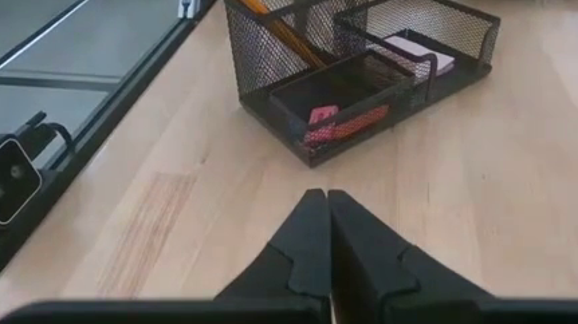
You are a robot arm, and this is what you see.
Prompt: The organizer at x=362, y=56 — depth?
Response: 36.4 cm.

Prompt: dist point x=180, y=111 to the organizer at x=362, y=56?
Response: 16.5 cm.

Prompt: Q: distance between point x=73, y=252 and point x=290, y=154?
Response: 16.0 cm.

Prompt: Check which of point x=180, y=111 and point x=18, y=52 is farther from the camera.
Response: Point x=18, y=52.

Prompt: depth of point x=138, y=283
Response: 25.2 cm.

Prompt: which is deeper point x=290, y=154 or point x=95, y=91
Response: Point x=95, y=91.

